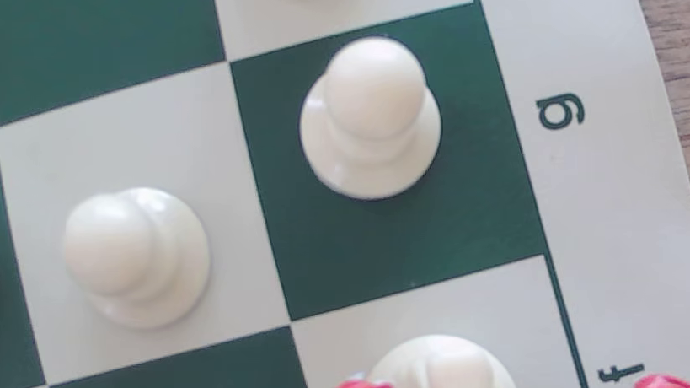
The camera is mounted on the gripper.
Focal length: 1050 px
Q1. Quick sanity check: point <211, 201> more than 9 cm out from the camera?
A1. yes

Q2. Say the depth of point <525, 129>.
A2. 15 cm

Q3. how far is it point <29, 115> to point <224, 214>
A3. 3 cm

